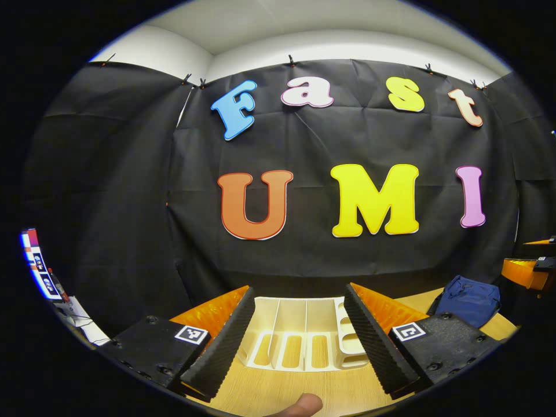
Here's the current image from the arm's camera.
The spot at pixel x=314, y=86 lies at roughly 0.603 m from the camera.
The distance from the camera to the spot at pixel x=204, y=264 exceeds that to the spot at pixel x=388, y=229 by 0.188 m.
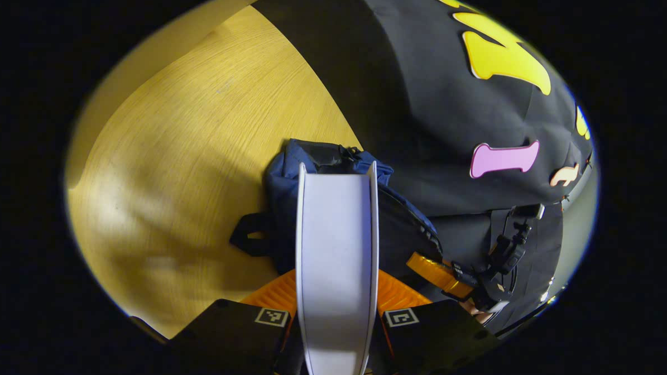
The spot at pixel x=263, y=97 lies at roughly 0.215 m from the camera.
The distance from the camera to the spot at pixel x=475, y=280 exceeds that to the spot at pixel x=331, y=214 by 0.075 m.
